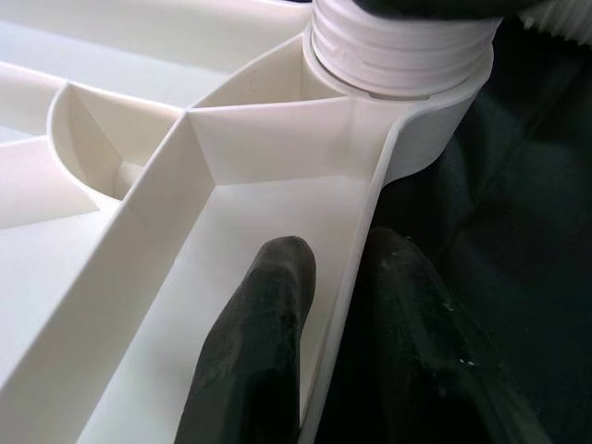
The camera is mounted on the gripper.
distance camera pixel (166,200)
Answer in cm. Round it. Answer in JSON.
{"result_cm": 12}
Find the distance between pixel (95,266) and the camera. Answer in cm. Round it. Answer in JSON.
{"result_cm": 9}
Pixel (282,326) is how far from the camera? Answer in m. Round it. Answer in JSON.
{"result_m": 0.06}
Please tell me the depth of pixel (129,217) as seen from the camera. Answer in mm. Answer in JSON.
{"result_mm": 103}
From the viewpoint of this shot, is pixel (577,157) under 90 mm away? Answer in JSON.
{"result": false}
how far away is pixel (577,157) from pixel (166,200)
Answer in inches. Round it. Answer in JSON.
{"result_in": 6}
